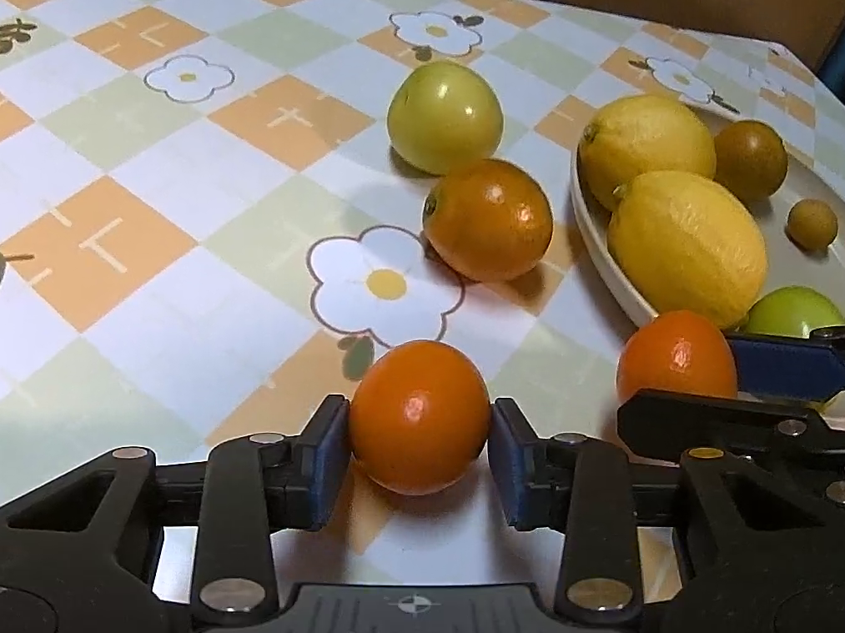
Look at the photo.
camera-to-small tan round fruit at (812, 224) distance (centimetres) = 27.6
required jaw opening for the small orange at (419, 420) (centimetres) = 3.4
the pale green round fruit at (446, 119) depth from viewpoint (centimetres) = 23.6
the small orange at (419, 420) depth estimate (centimetres) = 14.2
